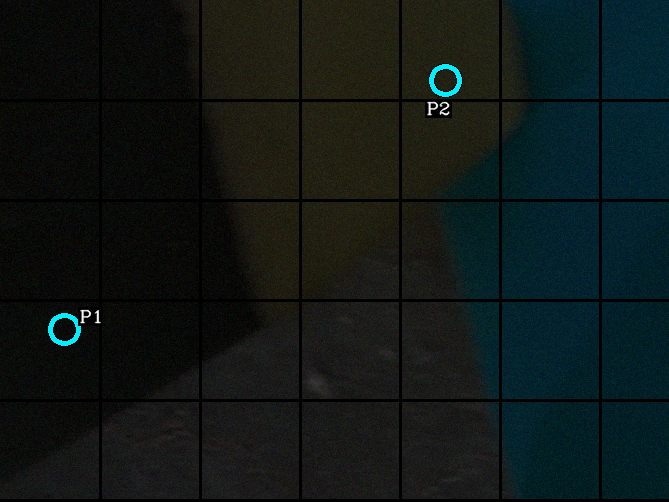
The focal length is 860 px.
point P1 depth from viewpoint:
3.0 inches.
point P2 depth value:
3.4 inches.
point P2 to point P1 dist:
1.7 inches.
